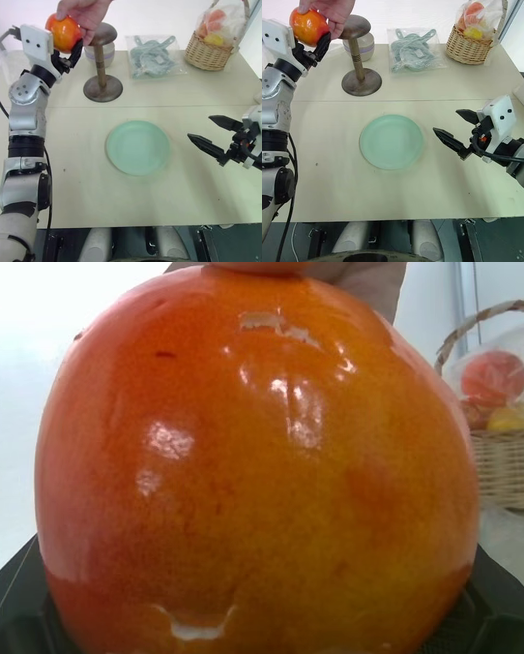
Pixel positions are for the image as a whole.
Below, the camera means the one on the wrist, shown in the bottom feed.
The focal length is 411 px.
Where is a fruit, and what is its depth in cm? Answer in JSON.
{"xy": [252, 491], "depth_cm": 5.2}
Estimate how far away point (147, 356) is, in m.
0.056
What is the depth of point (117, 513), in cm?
5.4
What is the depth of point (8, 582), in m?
0.065
